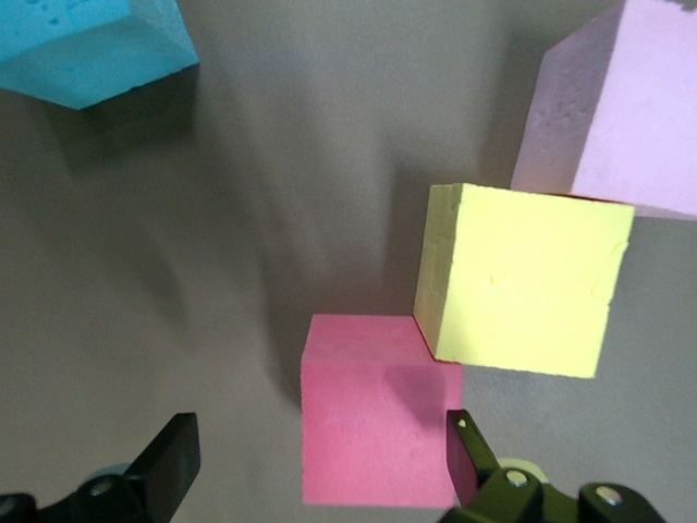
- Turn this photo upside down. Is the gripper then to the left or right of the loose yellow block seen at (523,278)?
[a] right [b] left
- a
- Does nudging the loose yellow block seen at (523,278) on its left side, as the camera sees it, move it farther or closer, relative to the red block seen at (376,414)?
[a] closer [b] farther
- b
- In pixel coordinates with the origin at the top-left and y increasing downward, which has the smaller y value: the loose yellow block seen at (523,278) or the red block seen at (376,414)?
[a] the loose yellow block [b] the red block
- a
